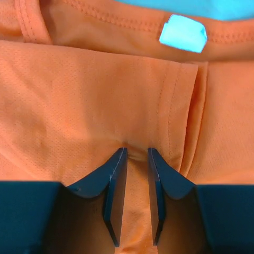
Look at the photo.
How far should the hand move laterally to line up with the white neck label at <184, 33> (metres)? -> 0.029 m to the right, more or less.
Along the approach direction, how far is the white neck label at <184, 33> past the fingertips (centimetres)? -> 4.0 cm from the fingertips.
